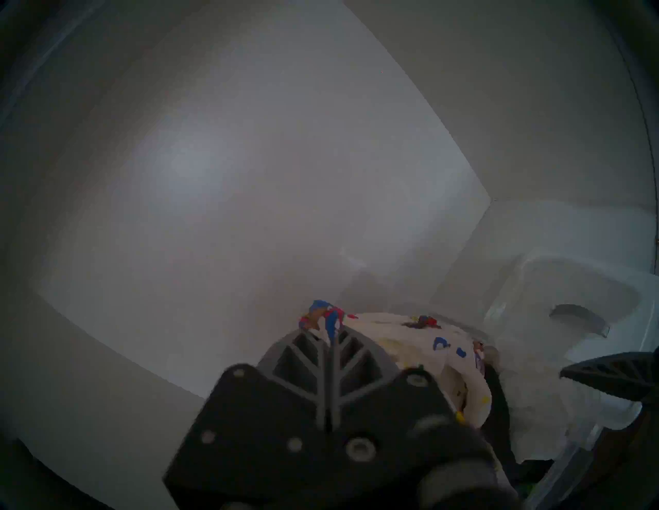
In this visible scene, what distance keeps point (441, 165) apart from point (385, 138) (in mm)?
205

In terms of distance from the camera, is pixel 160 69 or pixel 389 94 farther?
pixel 389 94

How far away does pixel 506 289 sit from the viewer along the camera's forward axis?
57.9cm

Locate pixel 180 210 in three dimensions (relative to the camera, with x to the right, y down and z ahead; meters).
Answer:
(-0.288, -0.084, 0.465)

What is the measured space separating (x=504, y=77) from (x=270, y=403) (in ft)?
2.30

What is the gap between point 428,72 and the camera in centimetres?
57.0

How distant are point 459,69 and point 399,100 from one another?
0.16m

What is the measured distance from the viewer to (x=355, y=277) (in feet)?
2.11

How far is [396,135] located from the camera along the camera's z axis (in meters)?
0.63

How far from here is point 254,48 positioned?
18.36 inches

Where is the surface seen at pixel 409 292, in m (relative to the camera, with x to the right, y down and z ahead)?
(0.240, 0.112, 0.722)

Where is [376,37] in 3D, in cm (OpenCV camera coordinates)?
(12.4, -55.6, 56.5)

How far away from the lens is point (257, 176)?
1.684ft

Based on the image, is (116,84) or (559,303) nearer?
(116,84)

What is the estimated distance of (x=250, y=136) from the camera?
1.626 feet

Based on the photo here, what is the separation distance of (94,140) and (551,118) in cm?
94.4

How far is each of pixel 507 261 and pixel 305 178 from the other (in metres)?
0.57

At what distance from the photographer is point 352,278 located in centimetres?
63.8

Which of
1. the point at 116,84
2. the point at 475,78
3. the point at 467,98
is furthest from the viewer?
the point at 467,98

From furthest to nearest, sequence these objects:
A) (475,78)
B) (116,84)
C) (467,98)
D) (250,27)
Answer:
(467,98) → (475,78) → (250,27) → (116,84)

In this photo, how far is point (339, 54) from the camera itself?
0.54 metres

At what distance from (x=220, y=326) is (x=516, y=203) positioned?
0.91 m

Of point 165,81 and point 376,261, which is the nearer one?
point 165,81
